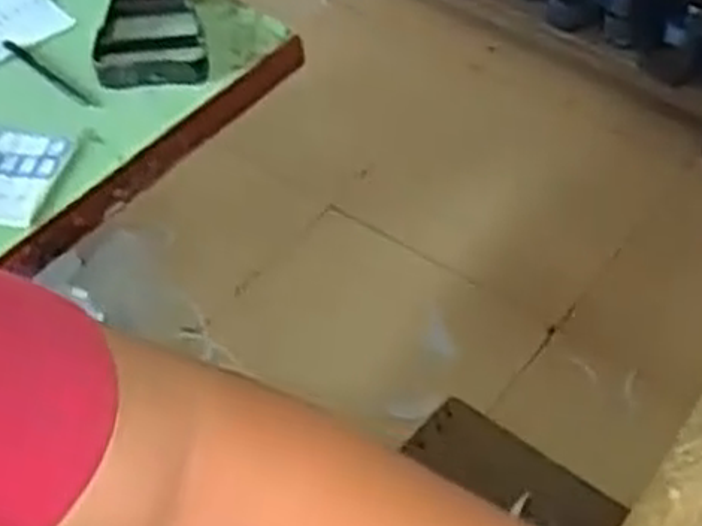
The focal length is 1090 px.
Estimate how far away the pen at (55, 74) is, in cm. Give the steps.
Edge pixels: (5, 40), (94, 106)
Real span across the line of sight: about 11.3 cm
Span in pixels = sqrt((94 - 5)^2 + (106 - 40)^2) = 111 px
Depth = focal length * real span / span in pixels = 1090 * 11.3 / 111 = 111.0 cm
